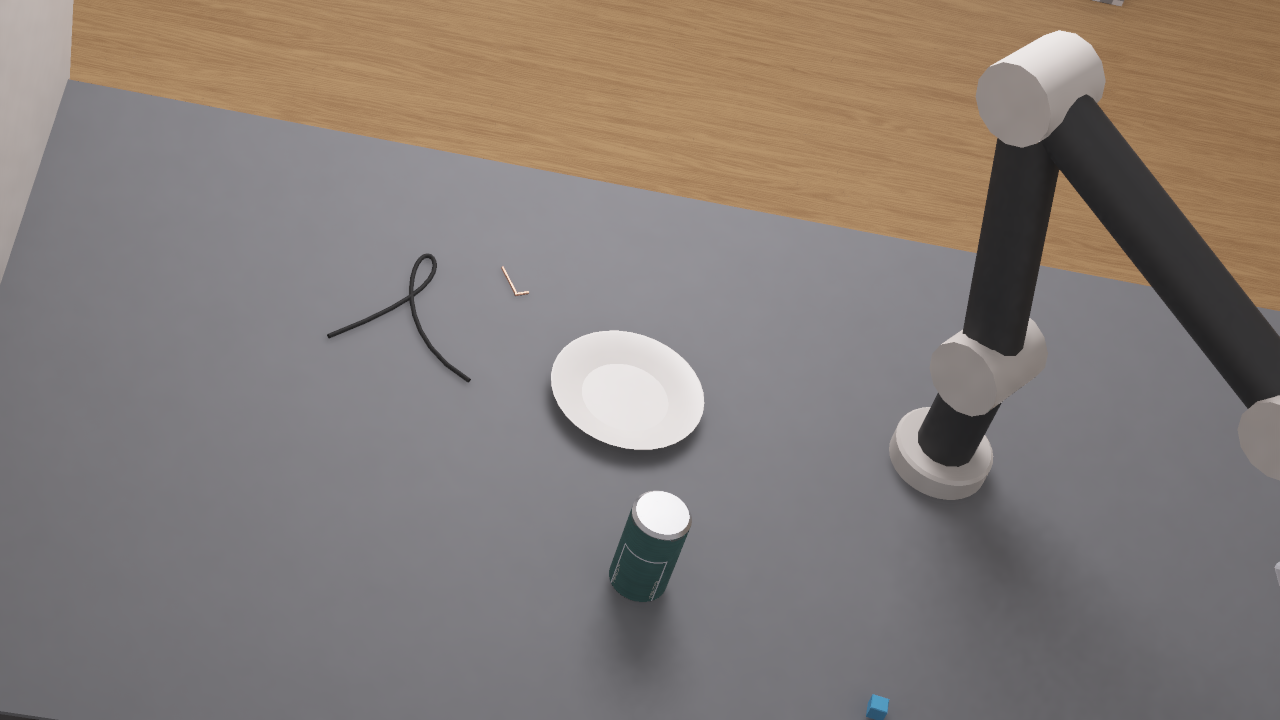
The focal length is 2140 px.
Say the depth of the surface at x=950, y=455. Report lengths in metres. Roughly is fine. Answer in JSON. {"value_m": 2.5}
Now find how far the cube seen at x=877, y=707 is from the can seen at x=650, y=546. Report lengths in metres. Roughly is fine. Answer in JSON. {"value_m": 0.3}
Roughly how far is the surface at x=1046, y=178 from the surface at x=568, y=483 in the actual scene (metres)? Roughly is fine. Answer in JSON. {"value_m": 0.6}
